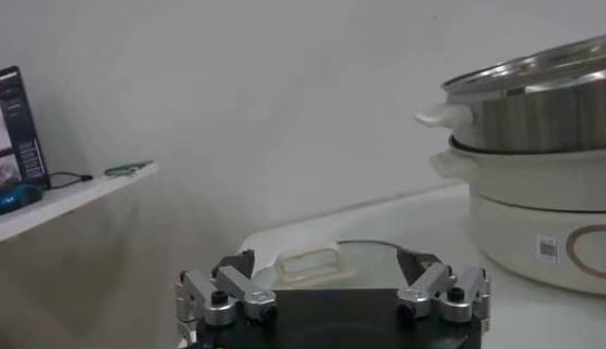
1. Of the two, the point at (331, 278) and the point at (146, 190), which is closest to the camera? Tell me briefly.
The point at (331, 278), I think.
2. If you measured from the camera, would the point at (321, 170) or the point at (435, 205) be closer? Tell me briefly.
The point at (435, 205) is nearer.
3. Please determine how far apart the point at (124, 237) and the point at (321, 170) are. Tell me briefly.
Just about 50 centimeters.
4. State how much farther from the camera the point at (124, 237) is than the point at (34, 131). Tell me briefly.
The point at (124, 237) sits 14 centimeters further back.
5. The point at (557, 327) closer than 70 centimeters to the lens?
Yes
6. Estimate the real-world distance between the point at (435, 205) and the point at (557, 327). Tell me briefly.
Approximately 34 centimeters.
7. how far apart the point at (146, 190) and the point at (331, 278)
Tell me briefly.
roughly 54 centimeters
